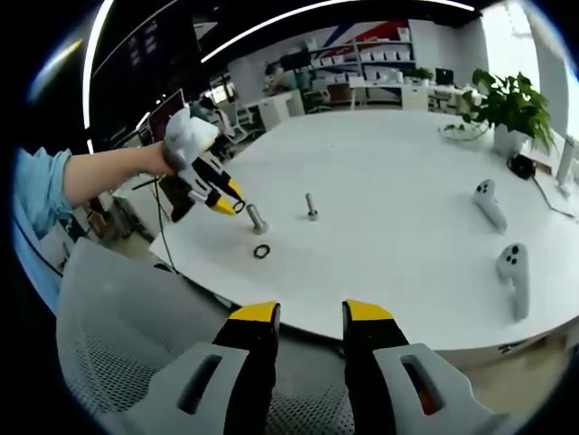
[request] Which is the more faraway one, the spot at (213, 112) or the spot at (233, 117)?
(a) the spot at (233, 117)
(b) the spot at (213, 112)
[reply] (a) the spot at (233, 117)
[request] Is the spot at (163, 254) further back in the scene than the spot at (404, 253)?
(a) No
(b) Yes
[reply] (b) Yes
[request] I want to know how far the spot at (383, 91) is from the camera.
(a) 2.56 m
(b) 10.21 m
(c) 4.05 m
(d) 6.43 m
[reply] (c) 4.05 m
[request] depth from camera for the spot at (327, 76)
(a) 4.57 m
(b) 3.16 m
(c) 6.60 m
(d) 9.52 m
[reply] (a) 4.57 m
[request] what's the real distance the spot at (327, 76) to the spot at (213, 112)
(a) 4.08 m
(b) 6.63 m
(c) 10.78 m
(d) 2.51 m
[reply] (a) 4.08 m
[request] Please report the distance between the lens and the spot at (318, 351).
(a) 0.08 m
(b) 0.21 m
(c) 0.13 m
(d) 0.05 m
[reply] (b) 0.21 m
